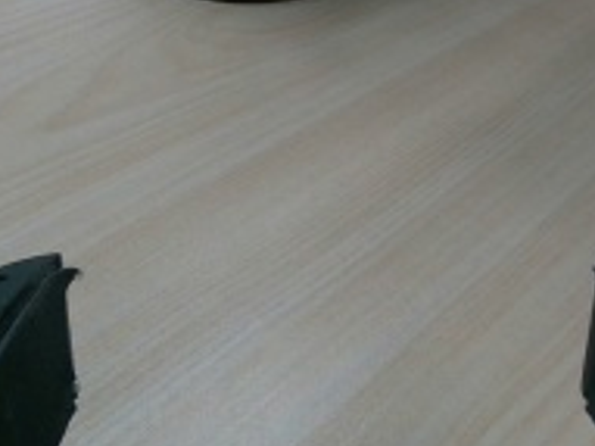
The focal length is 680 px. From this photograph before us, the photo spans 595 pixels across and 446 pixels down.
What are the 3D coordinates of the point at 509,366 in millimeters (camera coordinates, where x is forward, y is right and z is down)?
(175, 55, 37)

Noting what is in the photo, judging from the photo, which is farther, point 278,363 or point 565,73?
point 565,73

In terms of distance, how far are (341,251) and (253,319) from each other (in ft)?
0.12

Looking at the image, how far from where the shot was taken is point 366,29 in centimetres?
28.4

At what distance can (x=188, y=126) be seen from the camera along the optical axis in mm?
227

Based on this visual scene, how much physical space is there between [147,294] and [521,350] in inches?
3.92

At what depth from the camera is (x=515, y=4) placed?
0.32m

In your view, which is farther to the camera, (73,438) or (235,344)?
(235,344)

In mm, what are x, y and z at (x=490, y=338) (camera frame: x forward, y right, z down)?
(181, 51, 31)

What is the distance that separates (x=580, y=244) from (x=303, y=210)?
0.09 m

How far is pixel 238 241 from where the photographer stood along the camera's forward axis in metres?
0.19

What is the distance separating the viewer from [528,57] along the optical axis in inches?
11.15

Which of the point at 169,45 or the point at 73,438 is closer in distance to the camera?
the point at 73,438

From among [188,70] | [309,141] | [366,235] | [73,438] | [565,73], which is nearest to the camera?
[73,438]

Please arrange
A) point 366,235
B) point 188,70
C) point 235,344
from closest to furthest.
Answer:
point 235,344
point 366,235
point 188,70

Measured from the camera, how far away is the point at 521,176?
23.0cm

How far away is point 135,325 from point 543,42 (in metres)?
0.22

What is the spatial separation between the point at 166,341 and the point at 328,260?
0.05 meters

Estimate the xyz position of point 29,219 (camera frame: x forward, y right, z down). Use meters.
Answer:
(0.190, -0.076, -0.001)

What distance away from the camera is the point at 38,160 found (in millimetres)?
208

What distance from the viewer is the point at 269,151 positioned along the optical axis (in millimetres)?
224

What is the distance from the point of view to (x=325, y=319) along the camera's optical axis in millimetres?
179

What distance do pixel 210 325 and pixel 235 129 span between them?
8.1 cm
